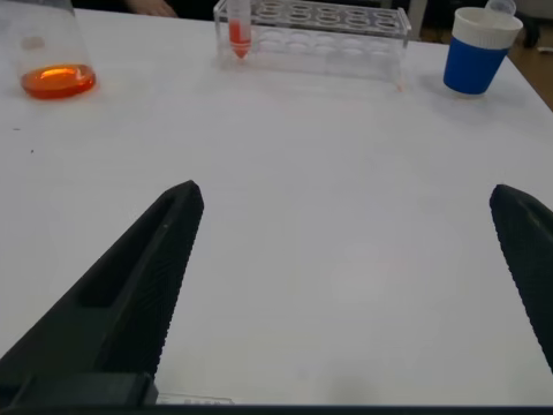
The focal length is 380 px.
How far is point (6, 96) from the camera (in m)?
0.405
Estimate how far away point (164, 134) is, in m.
0.378
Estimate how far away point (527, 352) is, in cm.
24.0
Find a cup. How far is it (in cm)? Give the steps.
Pixel: (484, 35)
Opposite edges: (451, 45), (504, 58)
Size in the image = √((504 − 451)² + (58 − 45)²) = 55 px
Actual size ≈ 6.3 cm
Distance = focal length × actual size / size in the image = 380 × 6.3 / 55 = 43.5 cm
